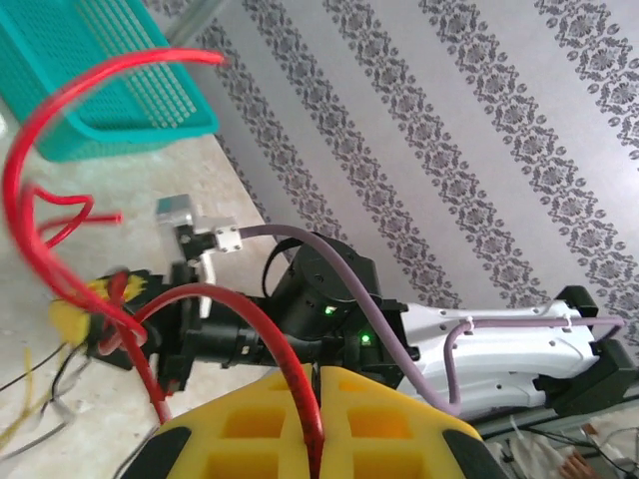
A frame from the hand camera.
> Tell me the depth offset from the point at (136, 159) to the point at (388, 72).
A: 25 centimetres
B: 12 centimetres
B
> For the log: distance between the point at (136, 159) and the point at (388, 72)?
A: 79 centimetres
B: 46 centimetres
B
> From the camera, how far is the point at (609, 33)?
A: 95 centimetres
B: 57 centimetres
C: 34 centimetres
D: 158 centimetres
B
> Please tell me the depth of the point at (223, 381) as seen from the camera.
A: 24 centimetres
B: 51 centimetres
B
> Find the depth of the point at (340, 228).
A: 120 centimetres
B: 81 centimetres
B
> what is distance of the point at (141, 254) to the camera
A: 85 centimetres
B: 51 centimetres
B
> Please report the distance between the lens and the point at (344, 173).
A: 46 centimetres
B: 132 centimetres
C: 78 centimetres
D: 223 centimetres
C
